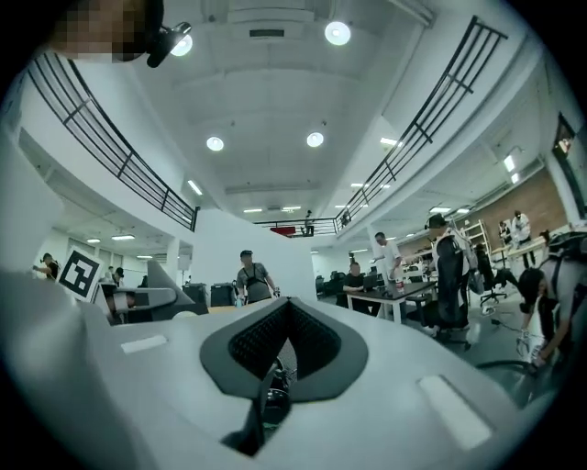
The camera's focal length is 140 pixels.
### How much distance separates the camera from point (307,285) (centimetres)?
382.5 centimetres

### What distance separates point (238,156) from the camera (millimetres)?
4751 millimetres

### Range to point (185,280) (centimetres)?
349.5 centimetres

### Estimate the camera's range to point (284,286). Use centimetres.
371.9 centimetres

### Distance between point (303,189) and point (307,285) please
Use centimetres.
485.6 centimetres

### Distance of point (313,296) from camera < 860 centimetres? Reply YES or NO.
YES

